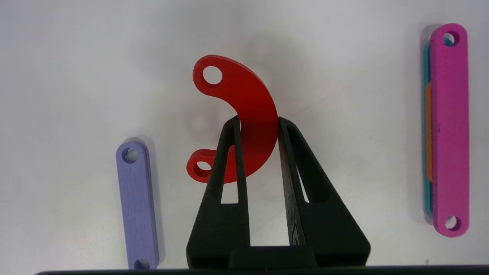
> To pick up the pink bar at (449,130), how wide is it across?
about 22 millimetres
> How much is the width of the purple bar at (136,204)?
about 20 millimetres
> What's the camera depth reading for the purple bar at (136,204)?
about 156 millimetres
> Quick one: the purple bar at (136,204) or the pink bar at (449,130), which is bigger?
the pink bar
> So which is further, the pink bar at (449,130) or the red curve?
the pink bar
